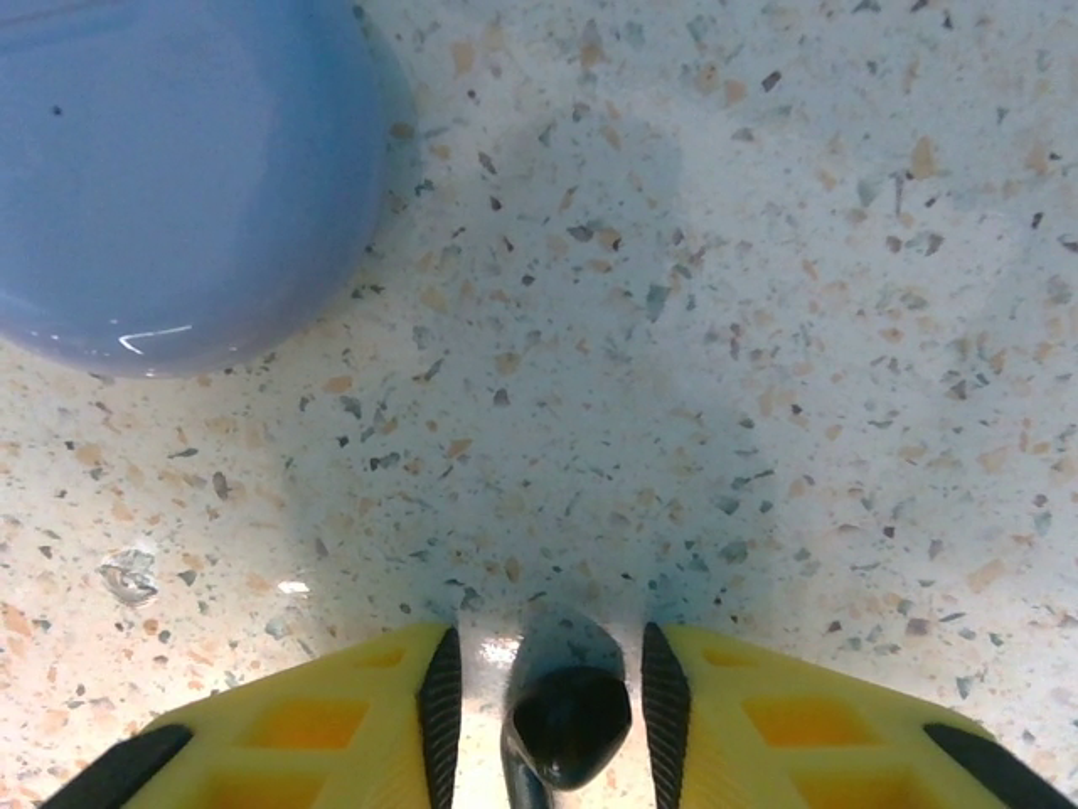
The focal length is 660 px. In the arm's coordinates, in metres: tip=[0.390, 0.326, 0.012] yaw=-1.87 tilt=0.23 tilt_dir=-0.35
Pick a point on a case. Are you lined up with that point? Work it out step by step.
Case: at (152, 169)
Going straight down, the gripper lands at: (551, 656)
Offset right in the image ≈ -0.035 m
Offset up in the image ≈ 0.062 m
Image right, in the arm's axes = (cos(yaw), sin(yaw)) = (cos(-1.87), sin(-1.87)) = (-0.295, -0.956)
Image up, in the arm's axes = (-sin(yaw), cos(yaw)) = (0.956, -0.295)
Move = offset right * image right + offset up * image up = -0.035 * (-0.295, -0.956) + 0.062 * (0.956, -0.295) = (0.070, 0.015) m
Target = tip + move = (0.390, 0.326) + (0.070, 0.015) = (0.460, 0.341) m
Length of the move = sqrt(0.070^2 + 0.015^2) = 0.072 m
Lined up (within 0.02 m)? 0.072 >= 0.02, so no
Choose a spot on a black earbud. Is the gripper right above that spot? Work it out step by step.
Black earbud: at (573, 722)
Going straight down, the gripper lands at: (551, 656)
Offset right in the image ≈ 0.003 m
Offset up in the image ≈ -0.005 m
Image right, in the arm's axes = (cos(yaw), sin(yaw)) = (cos(-1.87), sin(-1.87)) = (-0.295, -0.956)
Image up, in the arm's axes = (-sin(yaw), cos(yaw)) = (0.956, -0.295)
Move = offset right * image right + offset up * image up = 0.003 * (-0.295, -0.956) + (-0.005) * (0.956, -0.295) = (-0.006, -0.001) m
Target = tip + move = (0.390, 0.326) + (-0.006, -0.001) = (0.384, 0.325) m
Length of the move = sqrt((-0.006)^2 + (-0.001)^2) = 0.006 m
Lined up (within 0.02 m)? 0.006 < 0.02, so yes
